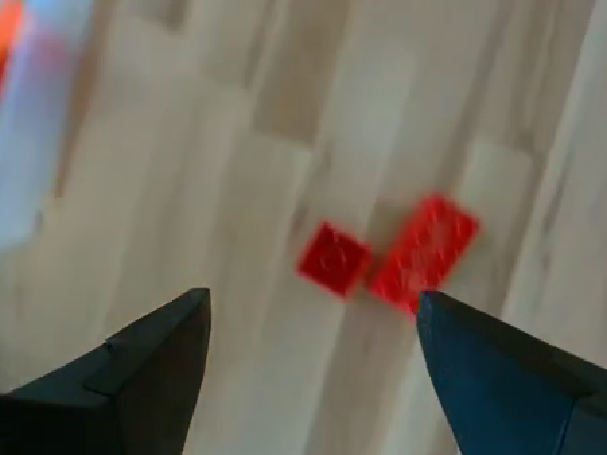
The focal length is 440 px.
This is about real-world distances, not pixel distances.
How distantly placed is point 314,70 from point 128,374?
0.223m

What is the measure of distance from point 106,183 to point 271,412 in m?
0.166

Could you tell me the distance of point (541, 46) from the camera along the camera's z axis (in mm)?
254

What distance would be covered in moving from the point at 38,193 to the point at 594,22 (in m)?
0.334

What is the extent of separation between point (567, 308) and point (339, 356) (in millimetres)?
133

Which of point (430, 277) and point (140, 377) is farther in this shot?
point (430, 277)

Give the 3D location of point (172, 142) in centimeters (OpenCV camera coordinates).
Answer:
(-7.6, -5.0, 25.2)

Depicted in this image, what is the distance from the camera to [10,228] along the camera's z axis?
249mm

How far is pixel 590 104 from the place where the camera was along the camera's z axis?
10.00 inches

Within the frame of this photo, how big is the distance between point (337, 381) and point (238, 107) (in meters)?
0.169

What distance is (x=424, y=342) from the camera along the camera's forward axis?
10.5 cm

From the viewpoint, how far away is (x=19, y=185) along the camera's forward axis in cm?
24.9

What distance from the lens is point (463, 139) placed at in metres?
0.253

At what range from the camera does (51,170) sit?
250 mm

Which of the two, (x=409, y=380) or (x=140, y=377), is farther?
(x=409, y=380)

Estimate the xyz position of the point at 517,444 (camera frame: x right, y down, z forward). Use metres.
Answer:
(0.035, 0.036, 0.072)

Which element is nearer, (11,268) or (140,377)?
(140,377)

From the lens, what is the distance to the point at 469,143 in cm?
25.3

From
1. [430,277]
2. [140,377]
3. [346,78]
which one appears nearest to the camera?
[140,377]

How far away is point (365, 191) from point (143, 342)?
19.5 cm

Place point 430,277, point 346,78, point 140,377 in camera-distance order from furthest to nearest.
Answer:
point 346,78, point 430,277, point 140,377

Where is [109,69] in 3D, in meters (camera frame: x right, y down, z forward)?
(-0.114, -0.093, 0.252)

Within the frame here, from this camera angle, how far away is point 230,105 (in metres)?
0.252
